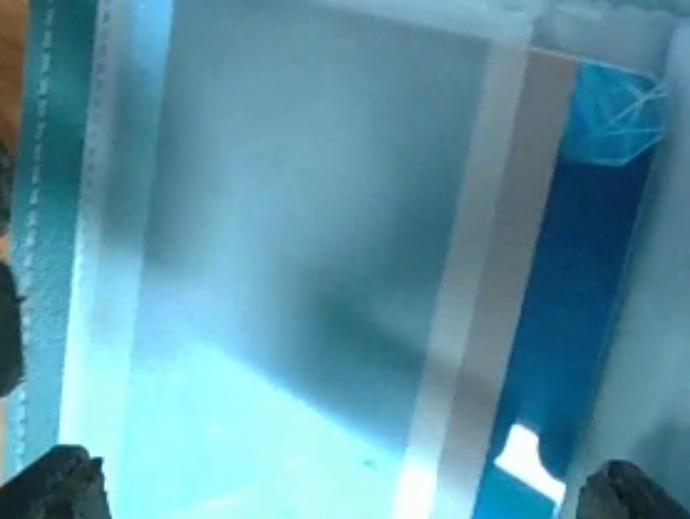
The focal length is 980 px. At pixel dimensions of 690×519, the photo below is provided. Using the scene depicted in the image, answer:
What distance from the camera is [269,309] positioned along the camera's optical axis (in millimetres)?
115

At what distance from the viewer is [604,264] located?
0.315 feet

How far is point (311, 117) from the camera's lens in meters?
0.104

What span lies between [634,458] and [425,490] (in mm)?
24

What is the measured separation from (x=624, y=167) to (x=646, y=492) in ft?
0.097

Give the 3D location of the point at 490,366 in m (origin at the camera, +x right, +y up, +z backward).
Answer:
(0.015, -0.011, -0.104)

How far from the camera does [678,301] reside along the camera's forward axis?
0.311ft

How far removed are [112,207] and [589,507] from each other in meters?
0.066

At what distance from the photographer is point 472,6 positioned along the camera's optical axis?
9.4cm

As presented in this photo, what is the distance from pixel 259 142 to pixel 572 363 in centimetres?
4.1

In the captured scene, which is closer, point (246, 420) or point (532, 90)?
point (532, 90)

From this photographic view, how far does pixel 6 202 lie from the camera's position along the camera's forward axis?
13.7 centimetres

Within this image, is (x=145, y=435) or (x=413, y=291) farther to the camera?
(x=145, y=435)

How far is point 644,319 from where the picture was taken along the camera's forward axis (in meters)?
0.096

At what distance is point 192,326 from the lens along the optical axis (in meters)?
0.121

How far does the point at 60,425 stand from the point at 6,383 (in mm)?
34

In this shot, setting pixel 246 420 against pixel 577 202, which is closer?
pixel 577 202

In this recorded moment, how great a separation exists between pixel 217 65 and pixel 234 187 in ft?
0.046

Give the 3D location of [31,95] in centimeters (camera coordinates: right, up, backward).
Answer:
(-4.0, 2.1, -12.3)

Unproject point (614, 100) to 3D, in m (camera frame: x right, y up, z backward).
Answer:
(0.025, 0.015, -0.091)

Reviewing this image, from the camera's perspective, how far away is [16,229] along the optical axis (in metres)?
0.129
